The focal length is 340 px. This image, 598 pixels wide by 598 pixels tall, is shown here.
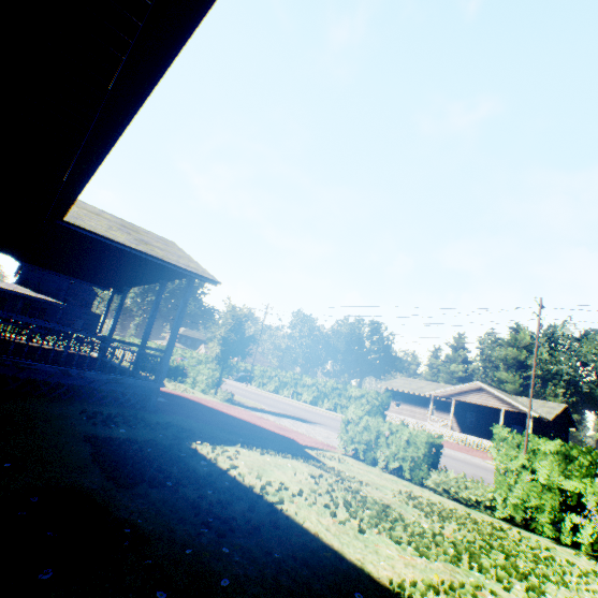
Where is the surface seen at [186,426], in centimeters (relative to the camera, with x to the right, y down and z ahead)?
(-293, 338, 893)

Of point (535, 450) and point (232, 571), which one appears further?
point (535, 450)

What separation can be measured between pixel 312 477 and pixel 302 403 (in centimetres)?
3397

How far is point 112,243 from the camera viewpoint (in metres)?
9.07

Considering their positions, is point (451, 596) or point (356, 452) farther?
point (356, 452)

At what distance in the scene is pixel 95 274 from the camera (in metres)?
15.2

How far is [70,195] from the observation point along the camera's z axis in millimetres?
6432

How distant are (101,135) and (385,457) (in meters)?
12.9

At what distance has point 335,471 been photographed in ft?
27.6

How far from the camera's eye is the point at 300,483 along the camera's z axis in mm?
6217

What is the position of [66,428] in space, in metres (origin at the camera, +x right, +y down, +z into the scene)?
(-4.29, 2.43, 6.39)

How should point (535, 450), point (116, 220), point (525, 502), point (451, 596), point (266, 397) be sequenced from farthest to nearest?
1. point (266, 397)
2. point (535, 450)
3. point (116, 220)
4. point (525, 502)
5. point (451, 596)

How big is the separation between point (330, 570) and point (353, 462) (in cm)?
1027

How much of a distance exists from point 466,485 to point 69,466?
11.1 metres

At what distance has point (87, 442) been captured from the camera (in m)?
5.78

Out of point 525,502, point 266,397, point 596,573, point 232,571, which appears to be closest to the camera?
point 232,571

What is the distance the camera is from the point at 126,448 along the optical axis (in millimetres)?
5902

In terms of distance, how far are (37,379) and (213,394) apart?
15.7 meters

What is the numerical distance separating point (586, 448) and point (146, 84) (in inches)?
1185

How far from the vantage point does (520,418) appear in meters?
35.9

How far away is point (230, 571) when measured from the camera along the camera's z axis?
308 centimetres

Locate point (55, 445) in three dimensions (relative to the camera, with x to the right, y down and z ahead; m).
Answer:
(-3.81, 2.31, 5.41)
